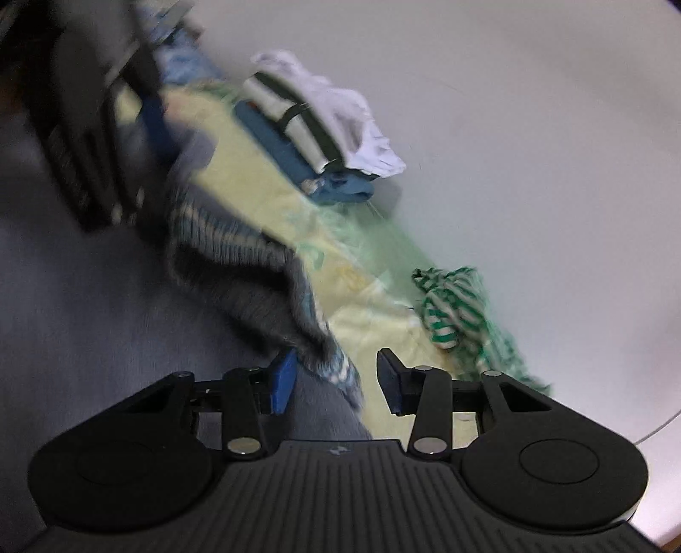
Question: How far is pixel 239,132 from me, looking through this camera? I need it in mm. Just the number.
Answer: 433

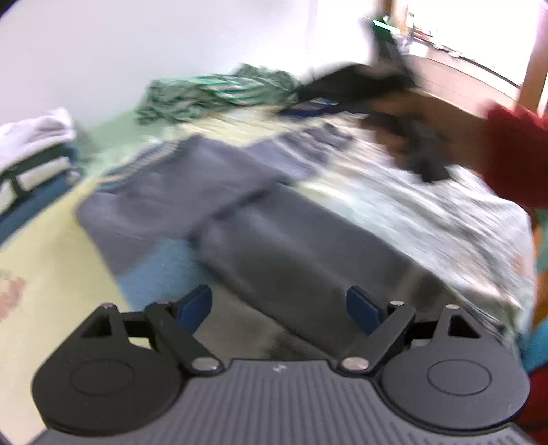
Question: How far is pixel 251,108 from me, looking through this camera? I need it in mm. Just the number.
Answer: 491

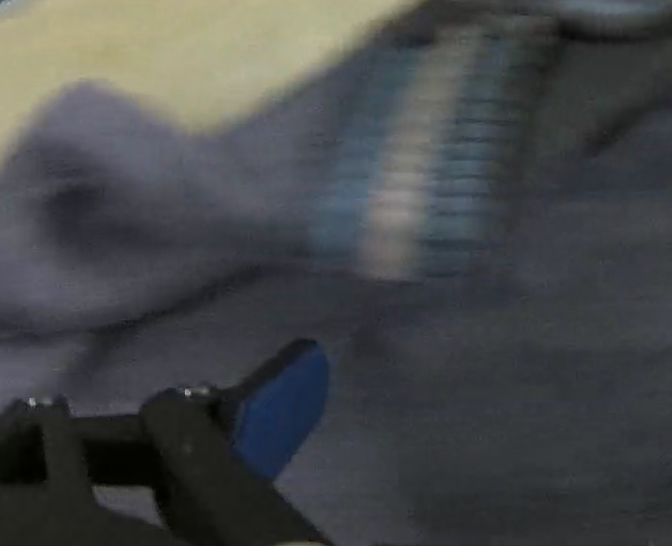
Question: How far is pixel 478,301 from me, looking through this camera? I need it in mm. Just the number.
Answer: 195

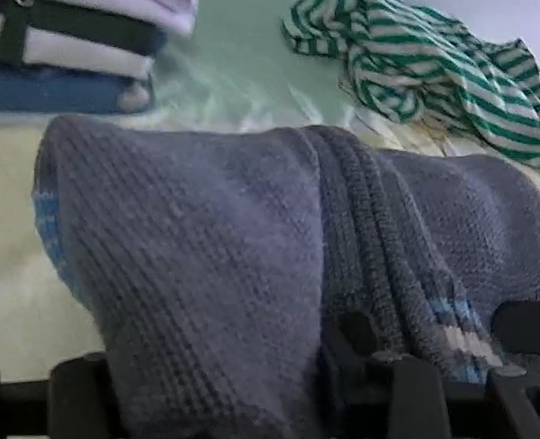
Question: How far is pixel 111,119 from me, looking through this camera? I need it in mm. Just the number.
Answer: 401

